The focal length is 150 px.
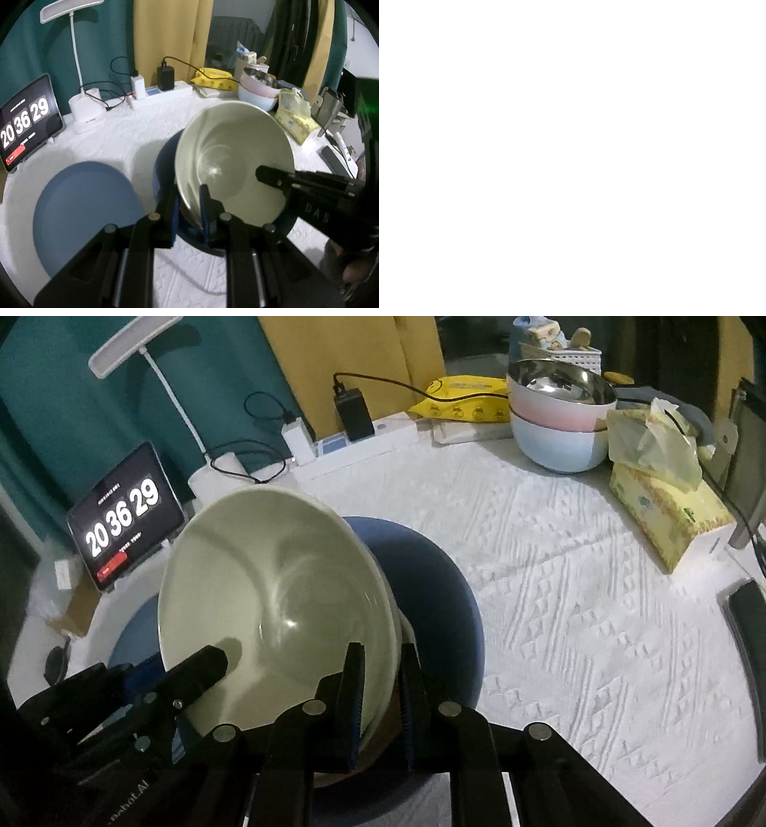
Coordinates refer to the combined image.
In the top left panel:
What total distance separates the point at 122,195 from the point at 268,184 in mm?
189

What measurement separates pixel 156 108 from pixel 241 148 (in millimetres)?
272

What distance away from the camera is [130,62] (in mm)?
364

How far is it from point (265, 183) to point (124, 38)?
1.594ft

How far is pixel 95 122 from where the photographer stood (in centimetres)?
31.3

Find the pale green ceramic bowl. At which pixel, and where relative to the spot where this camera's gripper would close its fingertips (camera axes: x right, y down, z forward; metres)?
(233, 161), offset (0.059, -0.023, 0.051)

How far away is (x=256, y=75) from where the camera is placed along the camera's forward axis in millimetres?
350

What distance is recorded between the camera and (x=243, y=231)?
61 millimetres

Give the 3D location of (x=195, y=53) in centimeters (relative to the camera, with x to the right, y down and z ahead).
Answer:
(2.4, -31.8, 38.6)

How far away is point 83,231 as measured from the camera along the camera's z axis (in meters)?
0.144

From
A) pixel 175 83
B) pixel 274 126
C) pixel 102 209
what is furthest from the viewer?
pixel 175 83

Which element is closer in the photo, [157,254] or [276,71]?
[157,254]

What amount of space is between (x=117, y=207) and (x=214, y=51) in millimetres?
874

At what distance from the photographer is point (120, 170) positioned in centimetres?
23.7

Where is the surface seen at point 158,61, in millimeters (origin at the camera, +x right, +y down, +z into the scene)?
(-87, -268, 361)

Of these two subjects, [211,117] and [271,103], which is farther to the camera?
[271,103]

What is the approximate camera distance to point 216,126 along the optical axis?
0.532ft

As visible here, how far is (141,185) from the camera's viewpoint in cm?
22.1
